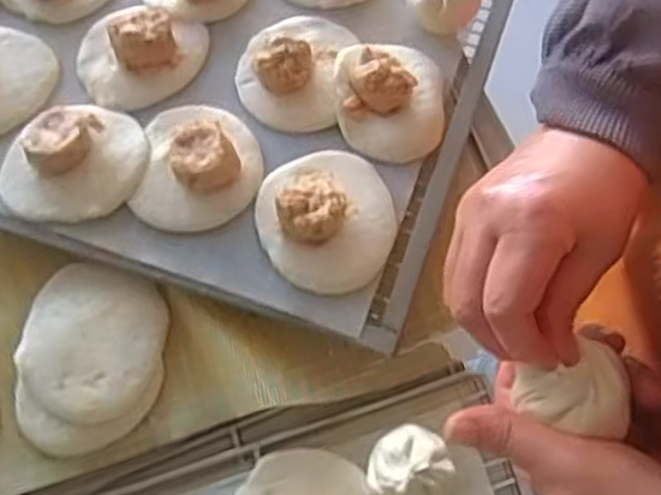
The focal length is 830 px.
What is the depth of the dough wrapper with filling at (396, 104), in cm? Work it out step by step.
Edges: (391, 44), (392, 165)
True span ≈ 8.5 cm
Span in pixels = √((392 - 391)² + (165 - 44)²) = 121 px
Distance from the camera = focal length × true span / span in pixels = 830 × 8.5 / 121 = 58.3 cm
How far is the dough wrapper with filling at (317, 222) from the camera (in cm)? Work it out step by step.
Edges: (328, 150), (327, 296)
True span ≈ 9.3 cm
Span in pixels = √((328 - 327)² + (296 - 150)²) = 146 px
Distance from the camera = focal length × true span / span in pixels = 830 × 9.3 / 146 = 52.9 cm
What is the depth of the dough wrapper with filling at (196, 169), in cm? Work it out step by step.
Edges: (144, 173), (264, 172)
True span ≈ 8.0 cm
Span in pixels = √((264 - 144)² + (173 - 172)²) = 120 px
Distance from the camera = focal length × true span / span in pixels = 830 × 8.0 / 120 = 55.3 cm
